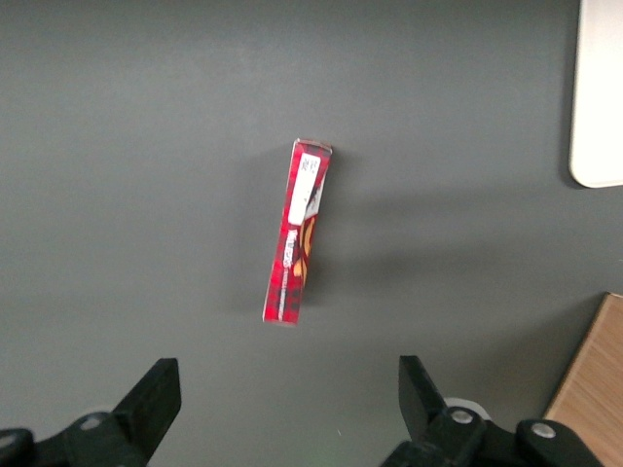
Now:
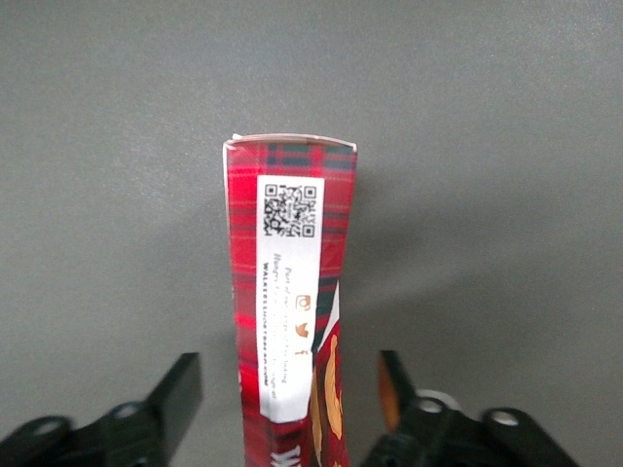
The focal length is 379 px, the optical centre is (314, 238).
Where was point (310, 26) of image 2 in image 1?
[332, 85]
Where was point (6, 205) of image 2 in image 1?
[187, 131]
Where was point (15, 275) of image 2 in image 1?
[184, 162]
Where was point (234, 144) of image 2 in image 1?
[296, 143]
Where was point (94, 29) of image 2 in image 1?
[242, 66]
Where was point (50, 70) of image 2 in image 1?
[219, 78]
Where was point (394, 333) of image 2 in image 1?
[338, 224]
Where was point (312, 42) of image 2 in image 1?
[332, 92]
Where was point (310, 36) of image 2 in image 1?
[331, 89]
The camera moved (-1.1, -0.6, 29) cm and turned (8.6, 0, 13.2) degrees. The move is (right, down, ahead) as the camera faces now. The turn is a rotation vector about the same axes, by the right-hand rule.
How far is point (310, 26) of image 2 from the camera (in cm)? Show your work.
In image 1: (332, 85)
Lens distortion: small
Without the rotation = (332, 85) rotated by (-8.6, 0, -13.2) degrees = (304, 147)
Disparity in y = 147 - 26 = 121 px
Pixels from centre = 147 - 238 = -91 px
Depth = (focal length * move down - pixels from centre * move ahead) / disparity = (379 * (-0.6) - (-91) * 29) / 121 = (-227.4 - (-2639)) / 121 = 2411.6 / 121 = 19.9 cm
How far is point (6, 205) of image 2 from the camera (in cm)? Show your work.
In image 1: (187, 131)
Lens distortion: small
Without the rotation = (187, 131) rotated by (-8.6, 0, -13.2) degrees = (176, 221)
Disparity in x = 176 - 6 = 170 px
Pixels from centre = 176 - 314 = -138 px
Depth = (focal length * move right - pixels from centre * move ahead) / disparity = (379 * (-1.1) - (-138) * 29) / 170 = (-416.9 - (-4002)) / 170 = 3585.1 / 170 = 21.1 cm
